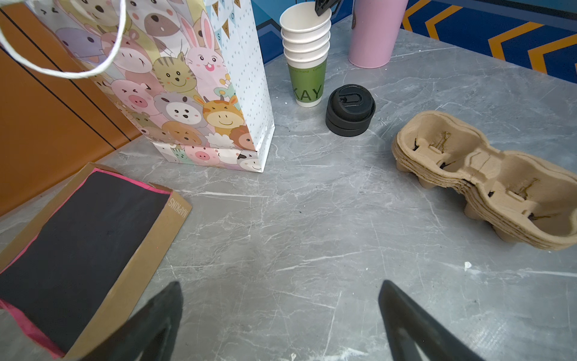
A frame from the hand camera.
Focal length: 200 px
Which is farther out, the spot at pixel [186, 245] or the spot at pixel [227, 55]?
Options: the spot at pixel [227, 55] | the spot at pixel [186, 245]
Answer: the spot at pixel [186, 245]
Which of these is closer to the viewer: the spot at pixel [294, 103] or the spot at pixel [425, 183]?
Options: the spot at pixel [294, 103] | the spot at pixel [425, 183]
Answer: the spot at pixel [425, 183]
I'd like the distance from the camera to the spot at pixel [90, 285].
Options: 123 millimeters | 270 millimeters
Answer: 270 millimeters
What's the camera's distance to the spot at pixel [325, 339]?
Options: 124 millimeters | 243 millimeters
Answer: 243 millimeters
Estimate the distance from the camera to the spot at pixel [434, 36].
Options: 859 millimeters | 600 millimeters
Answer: 600 millimeters
